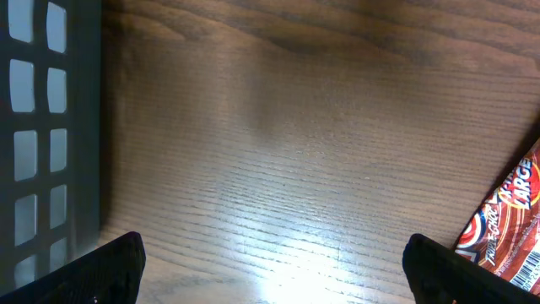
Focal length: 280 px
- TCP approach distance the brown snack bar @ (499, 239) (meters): 0.074
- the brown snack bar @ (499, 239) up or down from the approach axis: down
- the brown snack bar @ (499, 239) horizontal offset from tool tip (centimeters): right 16.1
